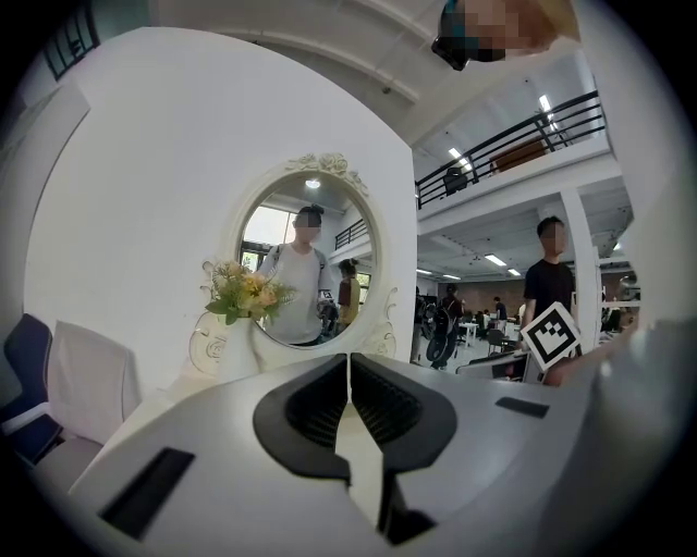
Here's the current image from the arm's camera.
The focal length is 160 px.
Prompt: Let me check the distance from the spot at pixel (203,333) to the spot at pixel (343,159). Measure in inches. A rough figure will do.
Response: Approximately 27 in

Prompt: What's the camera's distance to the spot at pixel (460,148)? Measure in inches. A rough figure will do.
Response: Approximately 142 in

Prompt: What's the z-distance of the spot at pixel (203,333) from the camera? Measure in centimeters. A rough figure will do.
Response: Approximately 33 cm

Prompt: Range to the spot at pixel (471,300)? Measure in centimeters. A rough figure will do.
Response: Approximately 586 cm

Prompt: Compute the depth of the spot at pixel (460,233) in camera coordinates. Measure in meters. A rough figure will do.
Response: Approximately 3.08 m

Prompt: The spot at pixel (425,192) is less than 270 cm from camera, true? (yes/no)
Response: No

